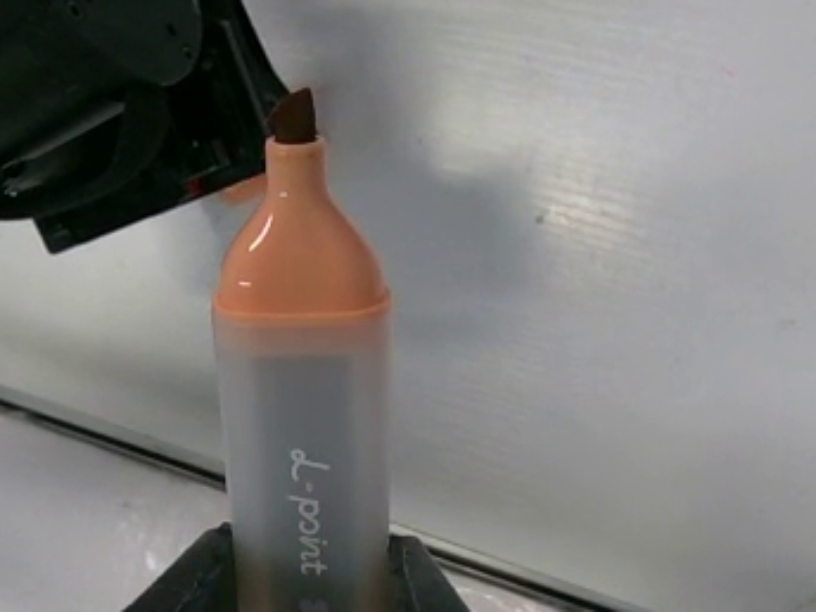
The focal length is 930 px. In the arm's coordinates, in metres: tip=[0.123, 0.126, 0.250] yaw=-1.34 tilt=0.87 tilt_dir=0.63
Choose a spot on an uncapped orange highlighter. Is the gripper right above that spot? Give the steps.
Uncapped orange highlighter: pixel (307, 470)
Where the gripper would land: (311, 556)
Error right in the picture: about 0.010 m
Error up in the picture: about 0.016 m
Picture right, in the arm's axes = (cos(yaw), sin(yaw)) = (cos(-1.34), sin(-1.34)) = (0.229, -0.973)
Picture up, in the arm's axes = (-sin(yaw), cos(yaw)) = (0.973, 0.229)
Move = error right * picture right + error up * picture up = 0.010 * (0.229, -0.973) + 0.016 * (0.973, 0.229) = (0.018, -0.006) m
Target = tip + move = (0.123, 0.126) + (0.018, -0.006) = (0.141, 0.120) m
Length of the move = sqrt(0.018^2 + (-0.006)^2) = 0.019 m
Lined up (within 0.02 m)? 0.019 < 0.02, so yes
